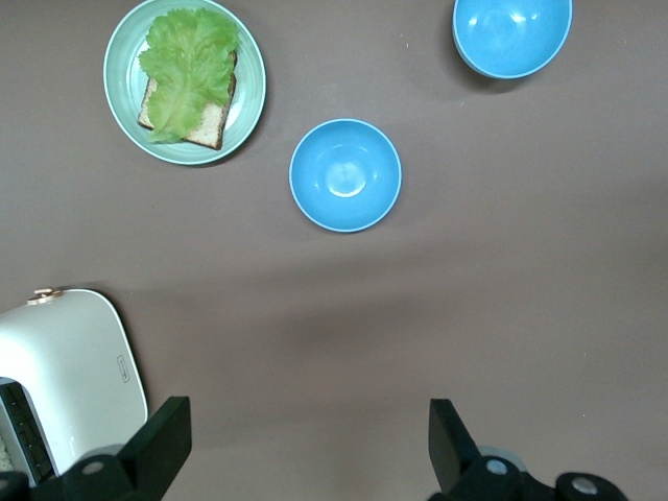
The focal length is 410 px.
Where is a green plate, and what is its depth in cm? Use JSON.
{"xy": [126, 80], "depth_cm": 50.6}
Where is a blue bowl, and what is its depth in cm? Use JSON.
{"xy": [347, 164], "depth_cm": 52.1}
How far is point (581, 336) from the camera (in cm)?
57.3
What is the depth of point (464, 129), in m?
0.526
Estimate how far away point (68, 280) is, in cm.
56.6
